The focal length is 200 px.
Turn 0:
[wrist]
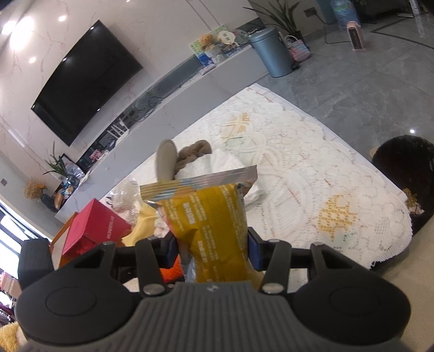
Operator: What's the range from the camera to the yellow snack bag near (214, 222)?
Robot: Approx. 0.1 m.
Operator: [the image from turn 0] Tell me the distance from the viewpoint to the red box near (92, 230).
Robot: Approx. 0.3 m.
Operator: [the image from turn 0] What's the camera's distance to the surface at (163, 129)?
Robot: Approx. 1.8 m.
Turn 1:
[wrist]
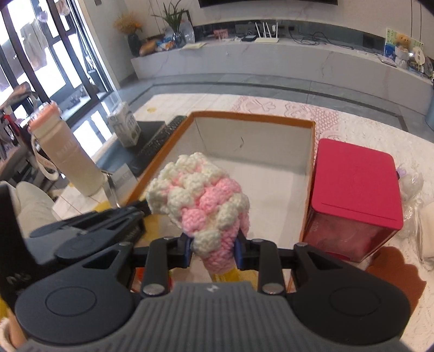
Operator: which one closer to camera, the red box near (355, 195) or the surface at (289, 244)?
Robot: The red box near (355, 195).
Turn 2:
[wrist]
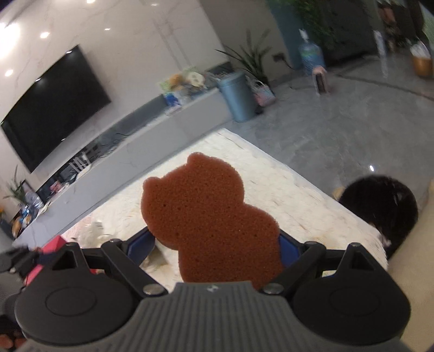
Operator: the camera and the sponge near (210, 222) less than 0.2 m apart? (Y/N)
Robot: Y.
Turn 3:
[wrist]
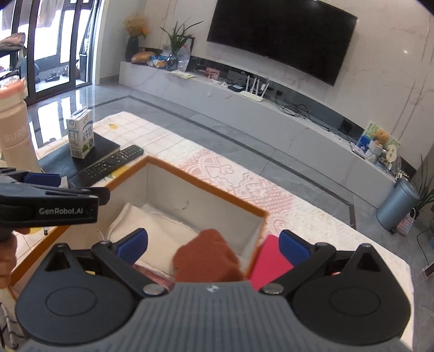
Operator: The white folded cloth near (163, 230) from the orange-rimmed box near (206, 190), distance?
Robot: Approx. 0.1 m.
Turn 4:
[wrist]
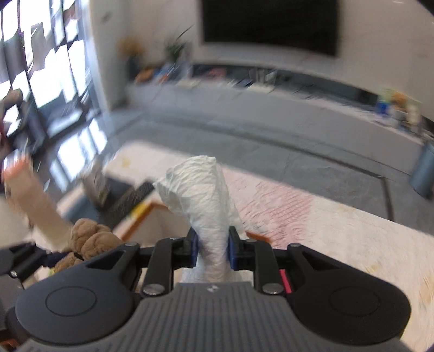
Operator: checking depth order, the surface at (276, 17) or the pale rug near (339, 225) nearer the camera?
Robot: The pale rug near (339, 225).
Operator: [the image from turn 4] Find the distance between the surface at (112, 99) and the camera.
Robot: Approx. 2.2 m.
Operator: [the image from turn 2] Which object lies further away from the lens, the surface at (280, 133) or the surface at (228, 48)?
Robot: The surface at (228, 48).
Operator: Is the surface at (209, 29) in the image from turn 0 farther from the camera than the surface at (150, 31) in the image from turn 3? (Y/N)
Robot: N.
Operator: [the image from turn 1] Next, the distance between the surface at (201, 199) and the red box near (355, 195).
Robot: Approx. 0.2 m.
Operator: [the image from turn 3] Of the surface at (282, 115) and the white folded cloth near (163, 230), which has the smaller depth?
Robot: The white folded cloth near (163, 230).
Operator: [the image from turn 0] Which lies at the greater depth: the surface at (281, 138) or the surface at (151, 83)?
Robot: The surface at (151, 83).
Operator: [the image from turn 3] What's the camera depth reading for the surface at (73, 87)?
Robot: Approx. 1.8 m.
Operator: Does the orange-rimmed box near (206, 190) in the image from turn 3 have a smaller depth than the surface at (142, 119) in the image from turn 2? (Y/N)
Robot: Y.
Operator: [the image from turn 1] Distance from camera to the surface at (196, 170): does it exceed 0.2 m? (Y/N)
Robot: N.
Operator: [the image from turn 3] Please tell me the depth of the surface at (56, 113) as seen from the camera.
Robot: Approx. 1.4 m.
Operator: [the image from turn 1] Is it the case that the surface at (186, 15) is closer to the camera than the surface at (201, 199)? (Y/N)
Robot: N.
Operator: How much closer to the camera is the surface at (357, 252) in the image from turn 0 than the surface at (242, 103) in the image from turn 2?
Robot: 1.4 m.
